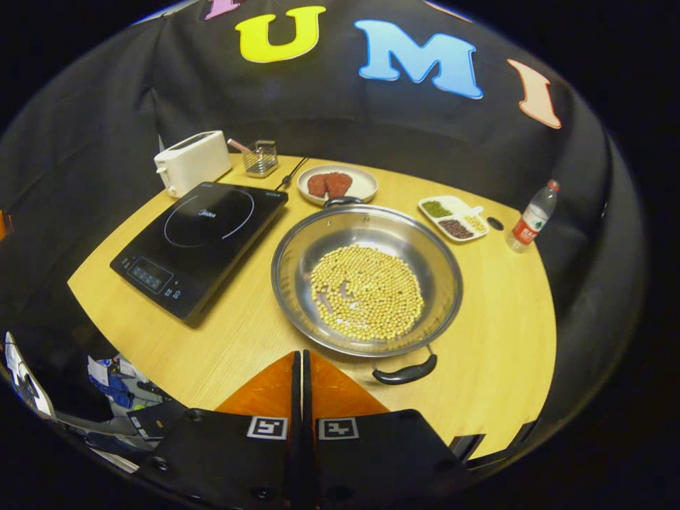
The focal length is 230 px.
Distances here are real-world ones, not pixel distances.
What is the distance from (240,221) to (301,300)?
7.65 inches

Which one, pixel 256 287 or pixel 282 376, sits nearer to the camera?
pixel 282 376

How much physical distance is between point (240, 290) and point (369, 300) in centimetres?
19.6

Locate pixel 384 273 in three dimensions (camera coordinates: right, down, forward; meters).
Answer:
(0.073, 0.033, 0.365)

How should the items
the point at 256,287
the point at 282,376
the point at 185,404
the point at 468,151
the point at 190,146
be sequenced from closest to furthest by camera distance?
1. the point at 282,376
2. the point at 185,404
3. the point at 256,287
4. the point at 190,146
5. the point at 468,151

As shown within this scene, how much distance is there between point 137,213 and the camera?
46.7cm

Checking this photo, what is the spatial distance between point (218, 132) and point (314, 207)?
0.415 meters

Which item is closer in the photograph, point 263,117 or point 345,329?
point 345,329

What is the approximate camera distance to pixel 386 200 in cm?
54.3

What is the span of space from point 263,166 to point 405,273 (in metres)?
0.494

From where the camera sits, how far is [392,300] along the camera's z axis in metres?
0.339

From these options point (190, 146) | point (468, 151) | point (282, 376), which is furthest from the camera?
point (468, 151)

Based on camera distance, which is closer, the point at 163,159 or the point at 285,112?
the point at 163,159

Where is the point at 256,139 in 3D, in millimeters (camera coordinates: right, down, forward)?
(-286, -486, 694)

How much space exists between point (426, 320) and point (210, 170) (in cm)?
66.3

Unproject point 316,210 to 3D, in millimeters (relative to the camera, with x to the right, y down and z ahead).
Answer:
(-48, -110, 478)

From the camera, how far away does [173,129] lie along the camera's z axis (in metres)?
0.606

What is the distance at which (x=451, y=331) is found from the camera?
299 millimetres

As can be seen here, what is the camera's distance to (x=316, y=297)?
32.2 centimetres

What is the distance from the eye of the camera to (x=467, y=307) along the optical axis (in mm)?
330

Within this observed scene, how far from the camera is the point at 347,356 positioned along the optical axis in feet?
0.864

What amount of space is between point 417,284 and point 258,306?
0.248m

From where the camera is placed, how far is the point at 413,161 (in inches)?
24.78
